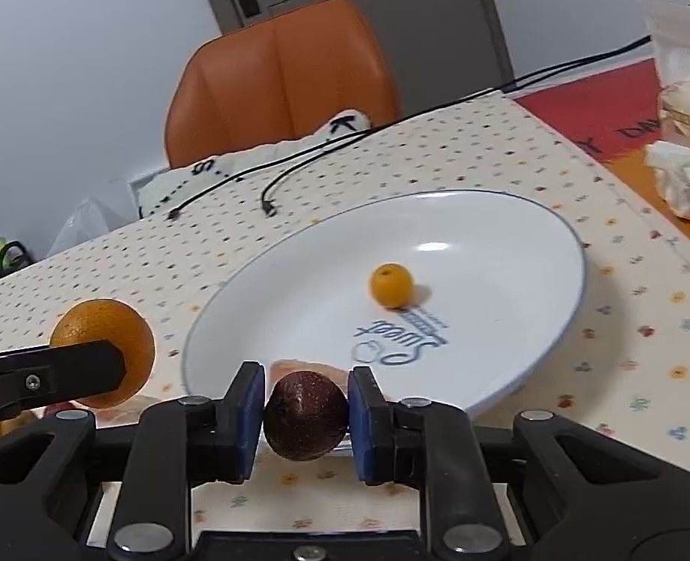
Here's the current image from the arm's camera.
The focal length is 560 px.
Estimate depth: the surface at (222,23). 162.1 centimetres
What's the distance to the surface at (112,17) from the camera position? 157.2 centimetres
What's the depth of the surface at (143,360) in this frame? 20.1 centimetres
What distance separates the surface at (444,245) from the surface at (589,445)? 25.9 centimetres
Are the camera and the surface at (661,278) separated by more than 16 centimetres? yes
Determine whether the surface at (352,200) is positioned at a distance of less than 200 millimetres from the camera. no
